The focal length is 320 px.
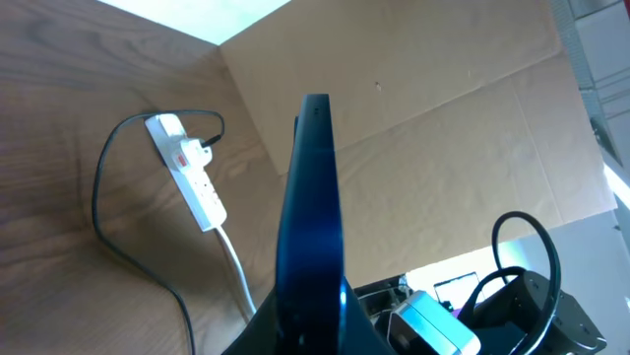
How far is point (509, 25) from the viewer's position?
0.749 metres

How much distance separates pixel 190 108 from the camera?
0.658 meters

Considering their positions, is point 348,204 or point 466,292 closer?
point 348,204

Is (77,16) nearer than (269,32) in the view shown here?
Yes

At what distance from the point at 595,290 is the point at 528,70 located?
3.354 m

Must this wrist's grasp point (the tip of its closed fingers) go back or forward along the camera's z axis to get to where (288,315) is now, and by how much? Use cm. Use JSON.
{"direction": "back", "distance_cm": 3.7}

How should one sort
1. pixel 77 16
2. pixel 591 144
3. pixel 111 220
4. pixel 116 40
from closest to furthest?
pixel 111 220 < pixel 77 16 < pixel 116 40 < pixel 591 144

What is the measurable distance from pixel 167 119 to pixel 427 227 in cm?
71.9

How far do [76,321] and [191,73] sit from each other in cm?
55.8

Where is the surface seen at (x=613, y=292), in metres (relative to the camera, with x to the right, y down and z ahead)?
(2.775, 1.069, 2.967)

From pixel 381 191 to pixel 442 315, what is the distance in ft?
2.436

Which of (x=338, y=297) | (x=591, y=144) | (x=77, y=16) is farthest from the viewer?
(x=591, y=144)

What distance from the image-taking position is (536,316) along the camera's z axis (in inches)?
8.55

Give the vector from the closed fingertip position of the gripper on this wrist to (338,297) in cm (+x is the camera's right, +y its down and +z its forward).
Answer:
(0.5, -1.1, -3.5)

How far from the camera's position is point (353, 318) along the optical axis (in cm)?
6.8

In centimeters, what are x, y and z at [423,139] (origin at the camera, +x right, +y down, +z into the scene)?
(28.5, -10.2, 85.3)

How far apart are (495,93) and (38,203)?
2.938 feet

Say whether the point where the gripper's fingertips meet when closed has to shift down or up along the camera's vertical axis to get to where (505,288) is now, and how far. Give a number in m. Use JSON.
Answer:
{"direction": "down", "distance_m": 0.051}

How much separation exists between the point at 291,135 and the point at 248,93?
0.578 feet

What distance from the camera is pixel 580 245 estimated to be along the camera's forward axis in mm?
2947

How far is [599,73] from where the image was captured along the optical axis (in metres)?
2.824

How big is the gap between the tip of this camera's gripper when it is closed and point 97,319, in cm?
34.9

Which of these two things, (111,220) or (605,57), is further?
(605,57)

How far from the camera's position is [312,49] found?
0.861m

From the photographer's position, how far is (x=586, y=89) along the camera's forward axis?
9.490ft

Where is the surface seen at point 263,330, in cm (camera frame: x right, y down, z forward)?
(-1.1, 3.0, 6.3)

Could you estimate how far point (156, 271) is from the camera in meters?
0.423
